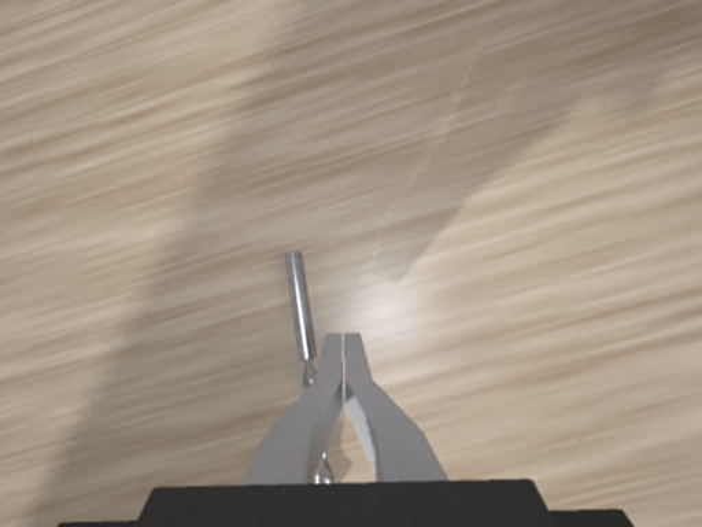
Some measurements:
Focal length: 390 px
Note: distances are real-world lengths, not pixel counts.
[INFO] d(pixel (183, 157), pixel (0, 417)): 117 mm
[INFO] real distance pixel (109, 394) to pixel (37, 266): 57 mm
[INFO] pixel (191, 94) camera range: 151 mm
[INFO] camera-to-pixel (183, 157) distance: 148 mm
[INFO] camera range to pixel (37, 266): 150 mm
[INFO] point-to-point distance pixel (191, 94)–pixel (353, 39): 65 mm
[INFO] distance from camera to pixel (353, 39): 145 mm
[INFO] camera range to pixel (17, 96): 160 mm
